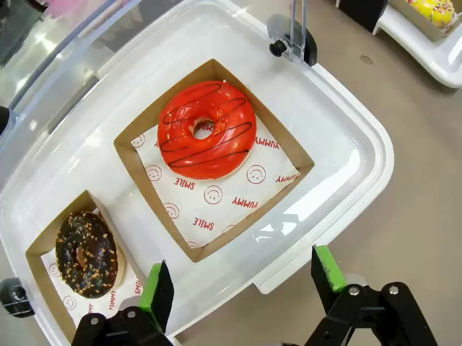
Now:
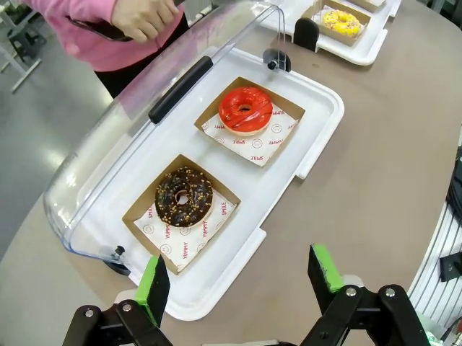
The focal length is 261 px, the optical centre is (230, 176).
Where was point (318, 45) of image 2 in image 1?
[380, 25]
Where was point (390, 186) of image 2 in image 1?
hidden
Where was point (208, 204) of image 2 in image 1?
[109, 285]
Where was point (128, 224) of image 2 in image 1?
[32, 260]
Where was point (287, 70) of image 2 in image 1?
[308, 61]
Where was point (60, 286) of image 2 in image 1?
out of view
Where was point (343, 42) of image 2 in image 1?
[423, 30]
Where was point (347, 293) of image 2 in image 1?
on the gripper
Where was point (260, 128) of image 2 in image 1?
[220, 176]
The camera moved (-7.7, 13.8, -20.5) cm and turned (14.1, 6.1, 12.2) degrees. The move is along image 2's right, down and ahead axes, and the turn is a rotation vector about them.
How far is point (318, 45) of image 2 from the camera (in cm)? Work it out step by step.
Match in image 1: (380, 25)
Lens distortion: too large to triangulate
Depth: about 48.5 cm
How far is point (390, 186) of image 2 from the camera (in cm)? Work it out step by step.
Match in image 1: hidden, so can't triangulate
Depth: about 38.8 cm
